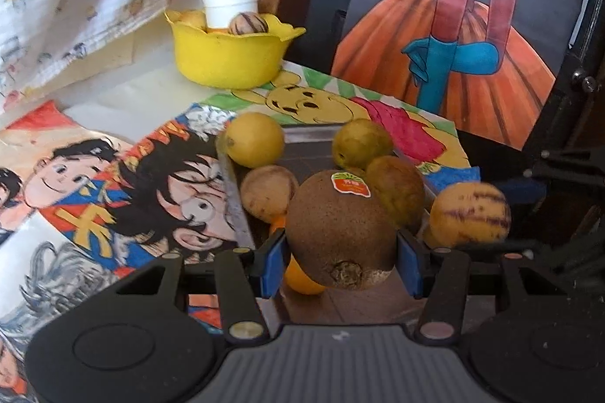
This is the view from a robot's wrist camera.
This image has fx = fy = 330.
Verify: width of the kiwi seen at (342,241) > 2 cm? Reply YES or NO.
YES.
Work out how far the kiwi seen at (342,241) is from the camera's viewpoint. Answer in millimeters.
127 mm.
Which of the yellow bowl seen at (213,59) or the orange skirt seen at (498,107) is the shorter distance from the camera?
The yellow bowl.
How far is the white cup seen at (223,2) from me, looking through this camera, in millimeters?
383 mm.
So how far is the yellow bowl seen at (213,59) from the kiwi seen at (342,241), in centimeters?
36.0 cm.
